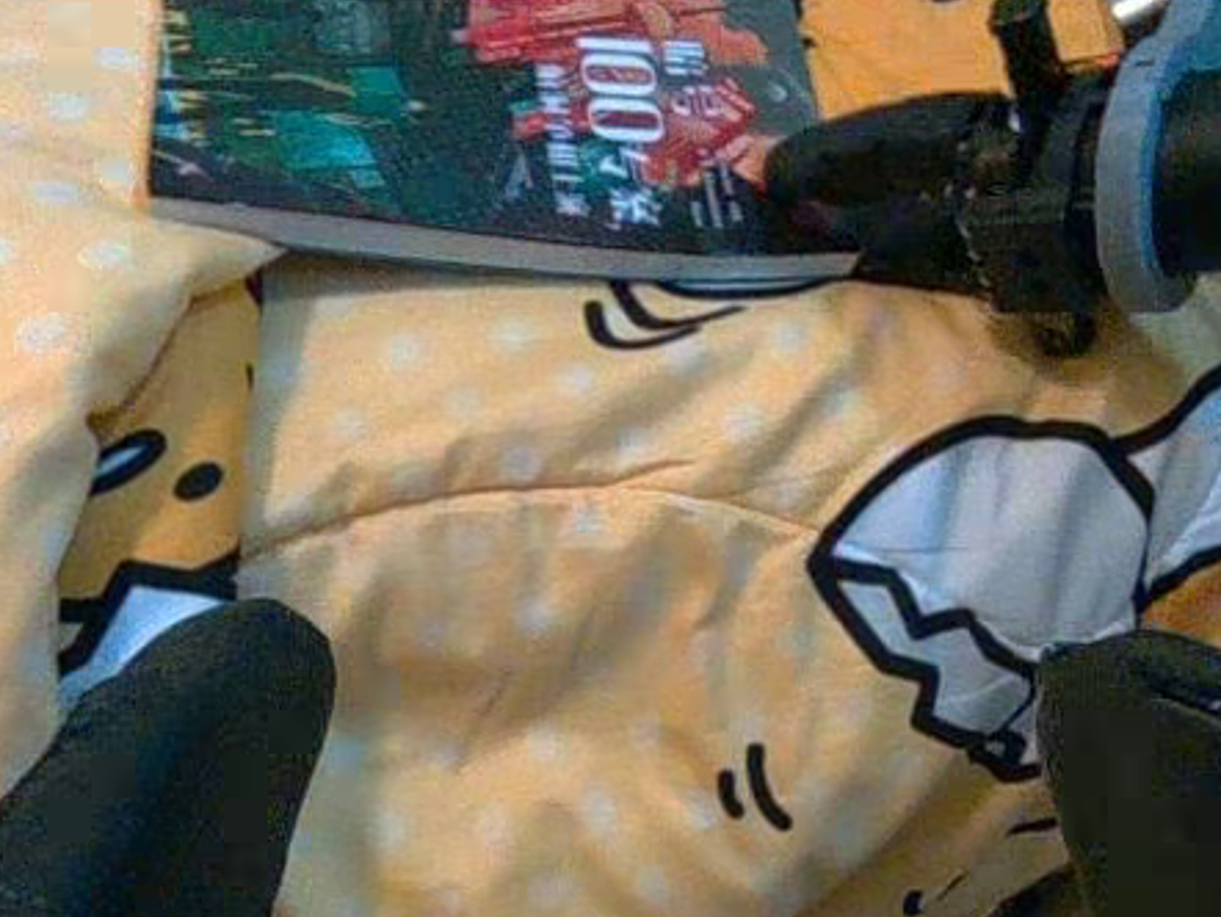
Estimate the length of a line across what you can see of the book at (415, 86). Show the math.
Actual size: about 19.3 cm
Edges: (160, 67), (815, 117)
Size in the image = sqrt((815 - 160)^2 + (117 - 67)^2) = 657 px
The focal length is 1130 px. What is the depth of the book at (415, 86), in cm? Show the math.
Depth = focal length * actual size / size in the image = 1130 * 19.3 / 657 = 33.2 cm
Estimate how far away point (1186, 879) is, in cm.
7.9
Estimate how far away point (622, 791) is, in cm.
32.4
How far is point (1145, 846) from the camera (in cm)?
8.4
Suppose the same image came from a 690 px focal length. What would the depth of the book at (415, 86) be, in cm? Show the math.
Depth = focal length * actual size / size in the image = 690 * 19.3 / 657 = 20.3 cm
